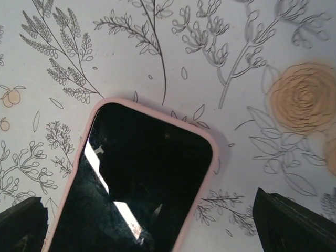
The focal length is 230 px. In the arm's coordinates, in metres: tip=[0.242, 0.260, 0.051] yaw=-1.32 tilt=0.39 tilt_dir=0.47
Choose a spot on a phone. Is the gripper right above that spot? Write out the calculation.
Phone: pixel (136, 173)
Where the gripper would land: (160, 185)
Gap right in the image ≈ -0.013 m
Gap up in the image ≈ 0.006 m
Image right, in the arm's axes = (cos(yaw), sin(yaw)) = (cos(-1.32), sin(-1.32)) = (0.248, -0.969)
Image up, in the arm's axes = (-sin(yaw), cos(yaw)) = (0.969, 0.248)
Move = gap right × image right + gap up × image up = -0.013 × (0.248, -0.969) + 0.006 × (0.969, 0.248) = (0.003, 0.014) m
Target = tip + move = (0.242, 0.260) + (0.003, 0.014) = (0.245, 0.274) m
Length of the move = √(0.003² + 0.014²) = 0.014 m
Lined up (within 0.02 m)? 0.014 < 0.02, so yes
